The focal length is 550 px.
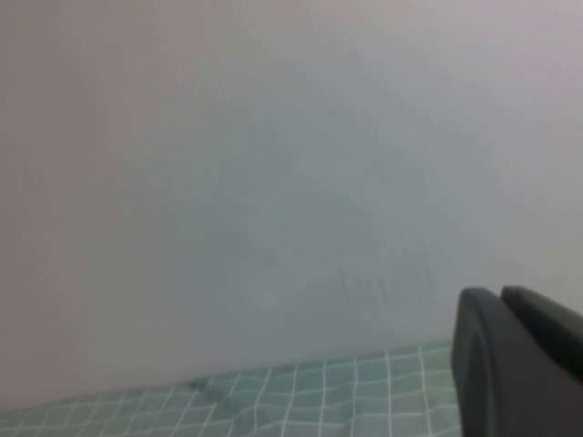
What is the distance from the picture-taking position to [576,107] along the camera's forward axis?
0.612m

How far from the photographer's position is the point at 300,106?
0.658 meters

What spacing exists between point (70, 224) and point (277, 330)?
1.100 feet

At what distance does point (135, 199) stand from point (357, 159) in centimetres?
30.6

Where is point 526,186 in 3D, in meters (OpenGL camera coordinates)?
(0.289, 0.046, -0.661)

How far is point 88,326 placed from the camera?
869 mm

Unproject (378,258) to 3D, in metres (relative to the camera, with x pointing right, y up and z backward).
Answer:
(0.126, -0.045, -0.736)

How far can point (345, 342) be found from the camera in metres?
0.812

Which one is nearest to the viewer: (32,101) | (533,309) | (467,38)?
(533,309)

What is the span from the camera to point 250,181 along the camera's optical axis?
2.334 ft

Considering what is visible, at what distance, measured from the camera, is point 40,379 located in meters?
0.937

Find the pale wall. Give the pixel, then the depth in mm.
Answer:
(229,165), 706 mm

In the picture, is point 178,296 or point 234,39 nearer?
point 234,39

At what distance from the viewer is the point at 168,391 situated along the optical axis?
894 millimetres

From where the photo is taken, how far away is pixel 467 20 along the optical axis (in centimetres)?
58.8

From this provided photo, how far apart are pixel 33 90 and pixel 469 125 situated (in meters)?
0.538

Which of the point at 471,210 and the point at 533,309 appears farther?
the point at 471,210
